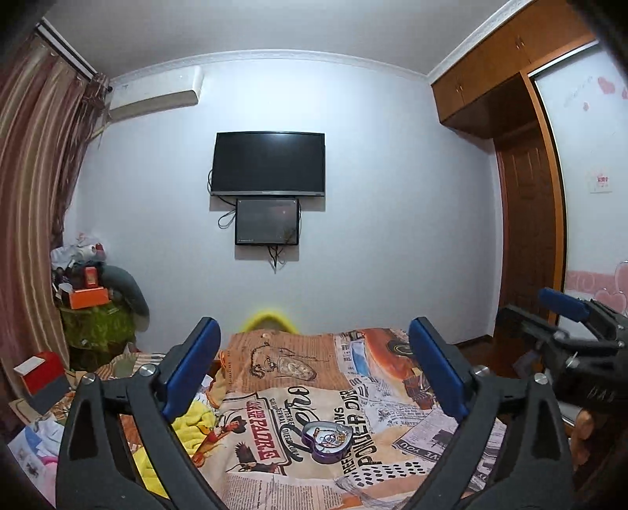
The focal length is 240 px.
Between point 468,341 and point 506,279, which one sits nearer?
point 506,279

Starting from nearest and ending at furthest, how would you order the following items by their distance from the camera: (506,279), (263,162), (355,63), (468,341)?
(263,162)
(355,63)
(506,279)
(468,341)

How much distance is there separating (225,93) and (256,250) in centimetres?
122.9

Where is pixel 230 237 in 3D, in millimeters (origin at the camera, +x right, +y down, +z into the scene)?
(-546, -98, 1502)

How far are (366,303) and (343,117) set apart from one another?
137.8 centimetres

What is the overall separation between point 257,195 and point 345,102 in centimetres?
99.5

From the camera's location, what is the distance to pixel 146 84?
3.895 feet

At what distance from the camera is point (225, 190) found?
4.622 feet

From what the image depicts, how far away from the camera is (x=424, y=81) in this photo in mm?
1678

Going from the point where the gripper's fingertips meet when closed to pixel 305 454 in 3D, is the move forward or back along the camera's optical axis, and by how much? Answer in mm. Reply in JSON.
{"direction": "forward", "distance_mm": 205}

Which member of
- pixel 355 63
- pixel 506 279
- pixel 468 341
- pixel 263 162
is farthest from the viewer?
pixel 468 341

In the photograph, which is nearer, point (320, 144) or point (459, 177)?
point (320, 144)

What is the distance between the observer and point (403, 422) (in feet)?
1.312

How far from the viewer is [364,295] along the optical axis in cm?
165.8

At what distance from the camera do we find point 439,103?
1647 mm

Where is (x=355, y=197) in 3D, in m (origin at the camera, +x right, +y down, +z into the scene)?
(0.277, -0.382, 1.619)

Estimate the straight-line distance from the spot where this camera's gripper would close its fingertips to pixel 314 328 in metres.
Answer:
1.559

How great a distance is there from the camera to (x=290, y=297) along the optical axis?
157.6 centimetres

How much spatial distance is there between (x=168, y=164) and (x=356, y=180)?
1359 millimetres

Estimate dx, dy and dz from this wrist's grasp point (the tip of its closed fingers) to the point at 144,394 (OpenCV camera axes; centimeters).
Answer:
(-6.1, 1.6, -7.2)

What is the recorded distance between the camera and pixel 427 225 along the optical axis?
1.719 meters

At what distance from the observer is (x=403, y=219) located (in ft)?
5.520

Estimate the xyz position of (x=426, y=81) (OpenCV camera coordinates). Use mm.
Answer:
(1061, -1627, 1680)

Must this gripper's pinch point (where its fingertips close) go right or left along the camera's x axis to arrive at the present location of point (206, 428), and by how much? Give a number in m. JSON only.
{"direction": "left", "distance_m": 0.271}

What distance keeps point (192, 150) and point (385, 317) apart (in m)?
1.855

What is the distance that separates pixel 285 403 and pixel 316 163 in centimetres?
137.5

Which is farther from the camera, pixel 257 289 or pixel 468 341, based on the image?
pixel 468 341
